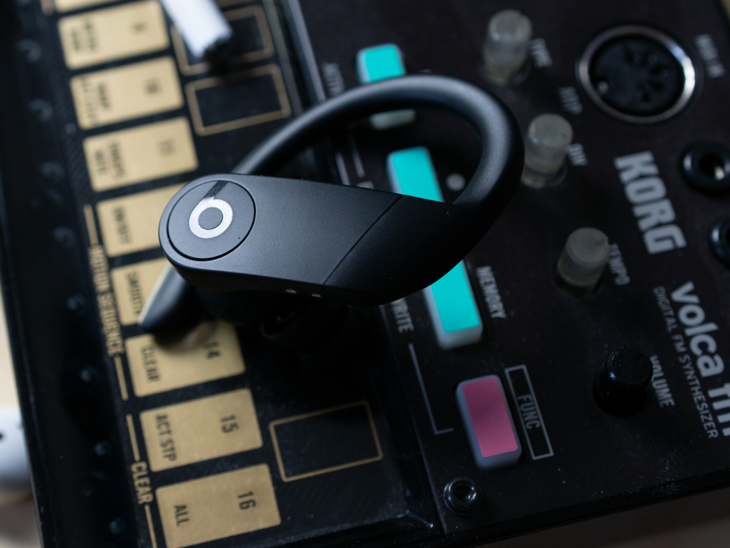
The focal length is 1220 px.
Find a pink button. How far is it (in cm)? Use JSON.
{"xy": [489, 422], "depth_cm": 16.2}
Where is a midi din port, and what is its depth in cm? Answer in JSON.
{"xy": [637, 74], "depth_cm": 18.2}
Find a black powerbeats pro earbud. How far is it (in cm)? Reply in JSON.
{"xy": [326, 221], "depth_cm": 14.5}
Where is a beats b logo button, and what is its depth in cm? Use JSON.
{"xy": [210, 220], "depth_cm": 14.8}
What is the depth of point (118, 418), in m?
0.18
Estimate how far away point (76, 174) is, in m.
0.19
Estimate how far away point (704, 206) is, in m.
0.17
